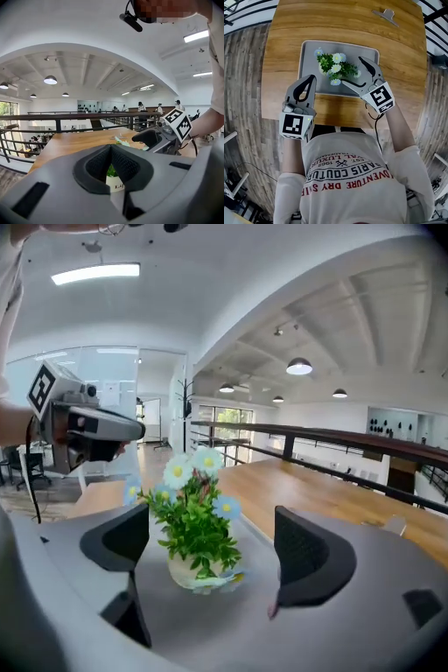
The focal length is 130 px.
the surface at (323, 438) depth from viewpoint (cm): 69.3
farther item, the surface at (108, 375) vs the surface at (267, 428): surface at (108, 375)
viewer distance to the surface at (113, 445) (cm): 15.9
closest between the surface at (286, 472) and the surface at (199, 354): surface at (286, 472)
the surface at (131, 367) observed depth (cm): 176.6
